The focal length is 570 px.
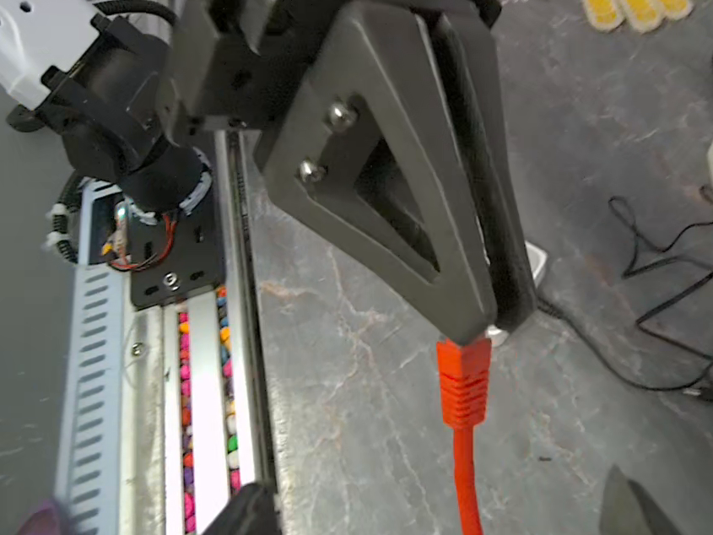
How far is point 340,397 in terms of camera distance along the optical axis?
40.3 cm

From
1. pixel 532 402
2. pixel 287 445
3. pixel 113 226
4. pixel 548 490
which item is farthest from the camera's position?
pixel 113 226

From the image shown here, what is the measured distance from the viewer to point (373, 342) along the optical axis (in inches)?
16.29

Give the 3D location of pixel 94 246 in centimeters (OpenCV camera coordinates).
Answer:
(-21.0, -2.0, 50.7)

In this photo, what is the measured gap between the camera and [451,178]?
0.450ft

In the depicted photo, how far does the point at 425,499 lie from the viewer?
14.27 inches

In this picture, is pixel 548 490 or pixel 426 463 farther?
pixel 426 463

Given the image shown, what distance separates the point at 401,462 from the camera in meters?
0.375

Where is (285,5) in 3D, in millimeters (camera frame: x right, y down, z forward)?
(-16, -58, 131)

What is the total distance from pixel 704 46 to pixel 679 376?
29.0 cm

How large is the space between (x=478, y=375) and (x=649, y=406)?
0.831 ft

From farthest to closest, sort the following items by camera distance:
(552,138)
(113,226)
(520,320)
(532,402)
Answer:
(113,226)
(552,138)
(532,402)
(520,320)

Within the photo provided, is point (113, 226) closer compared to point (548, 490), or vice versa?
point (548, 490)

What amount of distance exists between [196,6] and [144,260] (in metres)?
0.362

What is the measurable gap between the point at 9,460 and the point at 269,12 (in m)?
0.413

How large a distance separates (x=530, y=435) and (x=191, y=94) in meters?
0.293

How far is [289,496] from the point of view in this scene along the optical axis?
38.5cm

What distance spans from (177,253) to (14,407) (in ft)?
0.471

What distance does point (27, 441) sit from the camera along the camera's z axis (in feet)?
1.459

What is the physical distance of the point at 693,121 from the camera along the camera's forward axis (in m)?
0.425

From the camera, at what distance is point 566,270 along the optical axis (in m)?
0.399

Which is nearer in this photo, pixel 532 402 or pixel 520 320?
pixel 520 320

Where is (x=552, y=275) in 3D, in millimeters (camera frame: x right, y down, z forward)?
(144, 5, 400)
